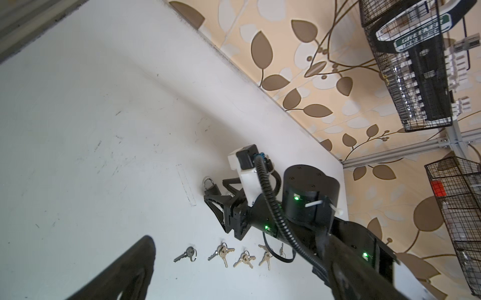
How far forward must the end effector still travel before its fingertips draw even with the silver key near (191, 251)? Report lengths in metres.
0.152 metres.

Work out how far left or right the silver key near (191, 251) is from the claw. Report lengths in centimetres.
Left 9.4 centimetres.

